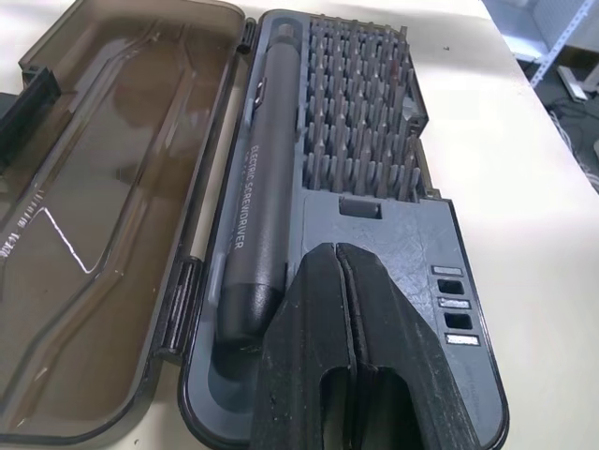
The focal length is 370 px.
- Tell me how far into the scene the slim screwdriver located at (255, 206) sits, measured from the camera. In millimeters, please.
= 111
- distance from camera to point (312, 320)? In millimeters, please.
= 63
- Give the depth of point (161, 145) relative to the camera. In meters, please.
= 0.144
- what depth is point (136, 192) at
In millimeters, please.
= 129
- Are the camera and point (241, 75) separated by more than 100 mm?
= yes
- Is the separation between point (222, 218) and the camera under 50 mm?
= no
